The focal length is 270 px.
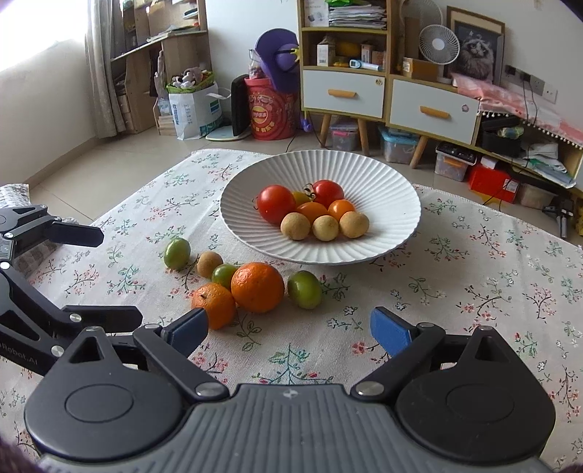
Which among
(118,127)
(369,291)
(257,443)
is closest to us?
(257,443)

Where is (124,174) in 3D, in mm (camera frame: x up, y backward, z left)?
(396, -1238, 896)

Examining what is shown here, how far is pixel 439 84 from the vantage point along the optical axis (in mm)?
768

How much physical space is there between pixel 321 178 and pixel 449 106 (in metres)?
0.86

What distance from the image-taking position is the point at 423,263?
24.8 centimetres

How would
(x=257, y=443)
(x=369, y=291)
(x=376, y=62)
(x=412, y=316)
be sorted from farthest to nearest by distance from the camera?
(x=376, y=62) → (x=369, y=291) → (x=412, y=316) → (x=257, y=443)

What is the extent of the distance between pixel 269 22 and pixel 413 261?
148.0cm

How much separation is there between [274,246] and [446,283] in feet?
0.55

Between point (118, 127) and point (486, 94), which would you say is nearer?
point (486, 94)

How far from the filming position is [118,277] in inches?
9.98

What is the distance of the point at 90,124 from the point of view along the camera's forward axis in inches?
63.71

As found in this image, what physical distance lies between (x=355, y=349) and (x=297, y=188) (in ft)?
0.67

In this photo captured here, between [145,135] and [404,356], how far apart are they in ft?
7.03

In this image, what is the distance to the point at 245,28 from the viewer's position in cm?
115.4

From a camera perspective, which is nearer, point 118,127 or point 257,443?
point 257,443

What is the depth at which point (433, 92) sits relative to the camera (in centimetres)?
79.2

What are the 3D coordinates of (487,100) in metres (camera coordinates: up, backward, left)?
(0.542, -0.689, -0.734)

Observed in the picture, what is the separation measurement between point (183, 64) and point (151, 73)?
0.21m

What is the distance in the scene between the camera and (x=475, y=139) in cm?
81.7

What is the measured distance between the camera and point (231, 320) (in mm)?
213

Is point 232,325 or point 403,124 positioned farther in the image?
point 403,124

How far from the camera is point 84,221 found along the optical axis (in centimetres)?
92.1

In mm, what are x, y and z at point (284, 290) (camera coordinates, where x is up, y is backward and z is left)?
(-37, -231, 4)
